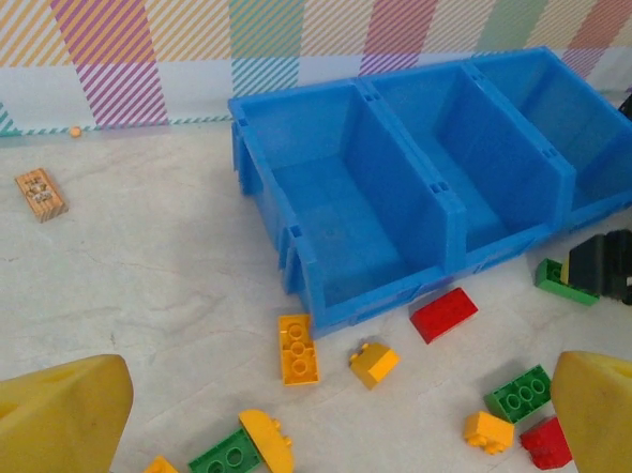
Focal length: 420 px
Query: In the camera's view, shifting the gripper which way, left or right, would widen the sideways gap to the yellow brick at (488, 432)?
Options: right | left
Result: left
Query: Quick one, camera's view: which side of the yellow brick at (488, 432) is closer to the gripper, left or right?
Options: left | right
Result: left
